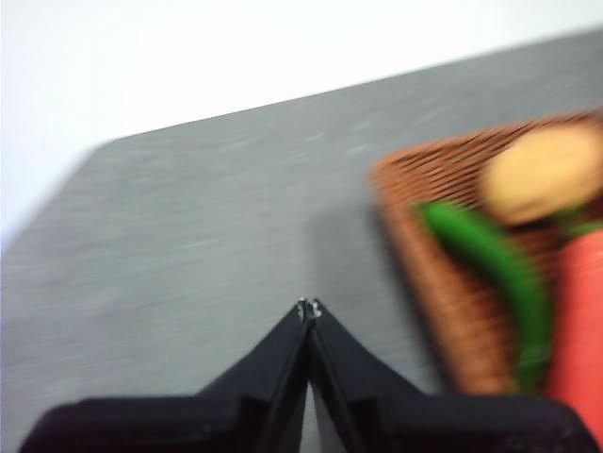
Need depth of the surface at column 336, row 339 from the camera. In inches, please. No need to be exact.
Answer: about 4 inches
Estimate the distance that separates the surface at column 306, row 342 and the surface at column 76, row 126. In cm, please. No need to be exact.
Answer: about 75 centimetres
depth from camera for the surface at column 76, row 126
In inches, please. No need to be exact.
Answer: about 28 inches
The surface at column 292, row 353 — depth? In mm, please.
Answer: about 96 millimetres
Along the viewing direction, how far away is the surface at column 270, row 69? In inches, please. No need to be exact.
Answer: about 28 inches
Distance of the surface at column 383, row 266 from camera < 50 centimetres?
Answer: yes
